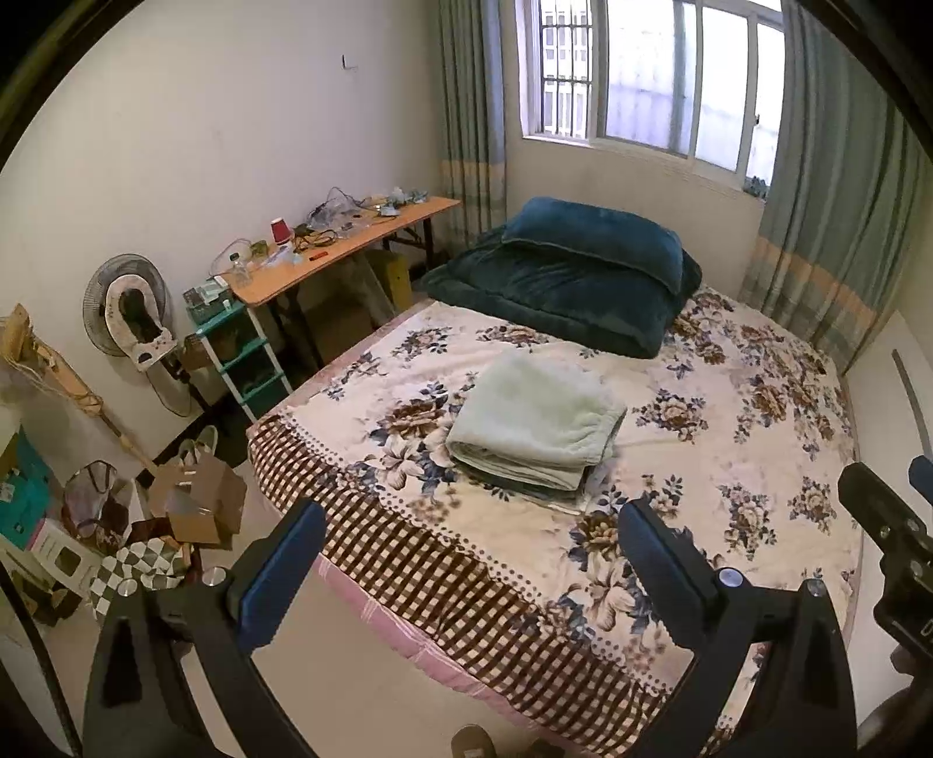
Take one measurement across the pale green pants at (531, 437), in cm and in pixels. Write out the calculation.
Real size ~ 26.2 cm
Opposite edges: (517, 482), (557, 360)
Size in pixels = sqrt((557 - 517)**2 + (482 - 360)**2) = 128 px
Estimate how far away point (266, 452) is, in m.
0.842
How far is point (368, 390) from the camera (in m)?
0.985
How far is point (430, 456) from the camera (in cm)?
82.4
